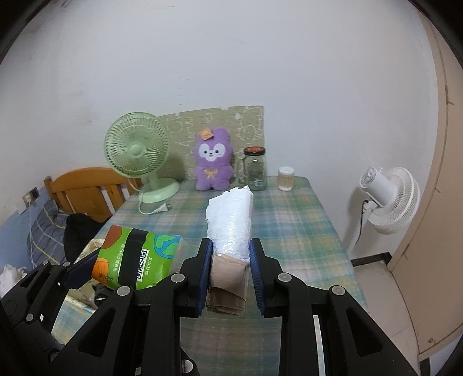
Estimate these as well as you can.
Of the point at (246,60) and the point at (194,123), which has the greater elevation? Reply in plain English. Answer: The one that's higher is the point at (246,60).
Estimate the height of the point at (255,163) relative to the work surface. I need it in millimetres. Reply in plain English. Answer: Relative to the work surface, the height of the point at (255,163) is 98 millimeters.
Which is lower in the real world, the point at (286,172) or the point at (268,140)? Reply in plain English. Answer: Of the point at (286,172) and the point at (268,140), the point at (286,172) is lower.
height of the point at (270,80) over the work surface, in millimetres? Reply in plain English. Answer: Measured up from the work surface, the point at (270,80) is at 378 millimeters.
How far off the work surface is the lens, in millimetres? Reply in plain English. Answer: The camera is 303 millimeters above the work surface.
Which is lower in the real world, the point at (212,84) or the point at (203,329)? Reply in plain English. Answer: Of the point at (212,84) and the point at (203,329), the point at (203,329) is lower.
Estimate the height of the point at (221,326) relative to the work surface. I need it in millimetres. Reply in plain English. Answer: Measured up from the work surface, the point at (221,326) is at 0 millimeters.
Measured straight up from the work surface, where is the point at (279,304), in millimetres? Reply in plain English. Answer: Relative to the work surface, the height of the point at (279,304) is 228 millimeters.
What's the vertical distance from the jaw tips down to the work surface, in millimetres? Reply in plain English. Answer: The tool tip's height over the work surface is 205 millimeters.
